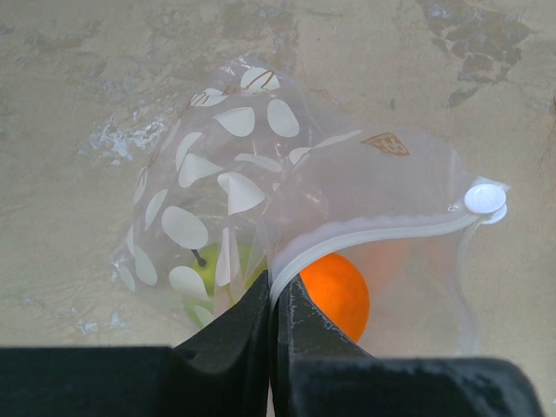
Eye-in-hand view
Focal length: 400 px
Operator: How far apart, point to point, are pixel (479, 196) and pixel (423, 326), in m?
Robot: 0.222 m
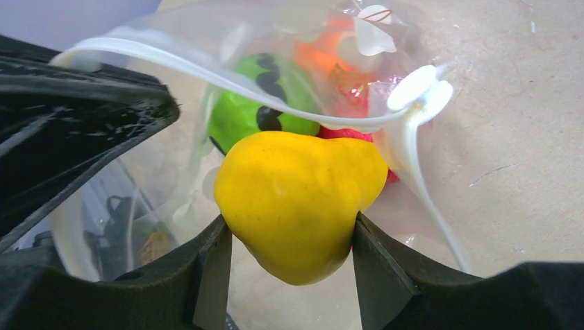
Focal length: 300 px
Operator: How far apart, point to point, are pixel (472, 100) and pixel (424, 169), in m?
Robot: 0.066 m
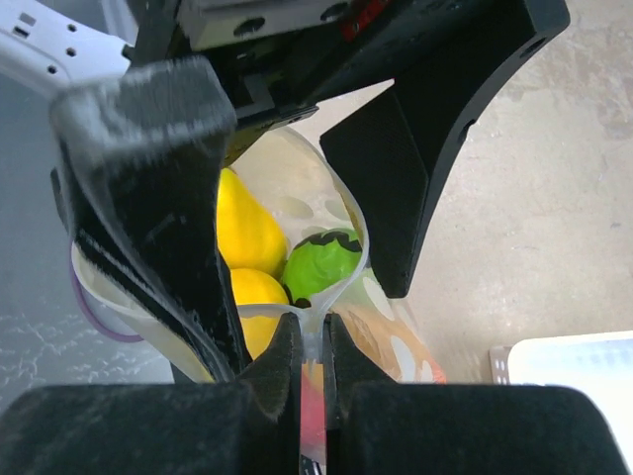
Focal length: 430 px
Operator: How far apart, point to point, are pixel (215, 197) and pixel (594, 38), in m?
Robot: 0.577 m
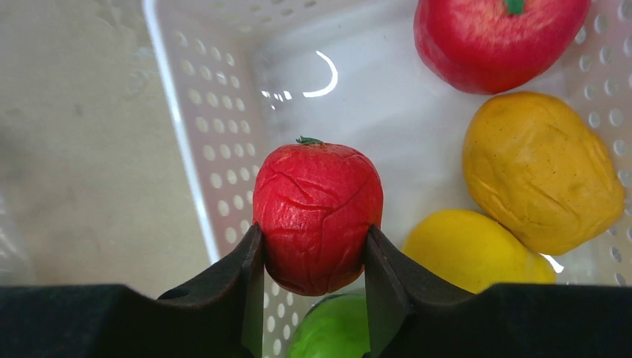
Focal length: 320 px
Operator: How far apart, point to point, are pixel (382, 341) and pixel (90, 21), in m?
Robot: 0.308 m
